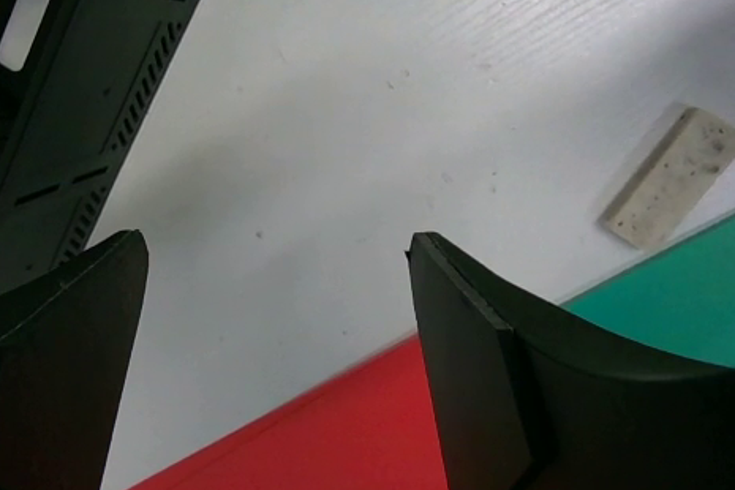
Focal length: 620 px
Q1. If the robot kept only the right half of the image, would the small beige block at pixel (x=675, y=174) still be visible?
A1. yes

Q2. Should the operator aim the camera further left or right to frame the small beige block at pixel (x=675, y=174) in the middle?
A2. right

